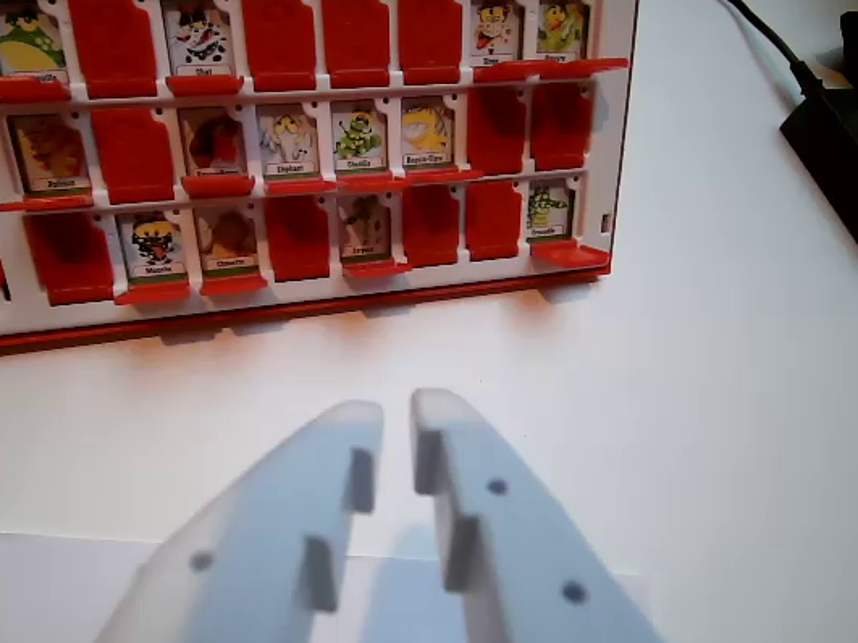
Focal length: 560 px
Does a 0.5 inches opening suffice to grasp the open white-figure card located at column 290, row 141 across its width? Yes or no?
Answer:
no
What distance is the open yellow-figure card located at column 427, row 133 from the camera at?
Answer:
9.9 inches
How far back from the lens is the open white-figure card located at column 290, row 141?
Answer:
9.5 inches
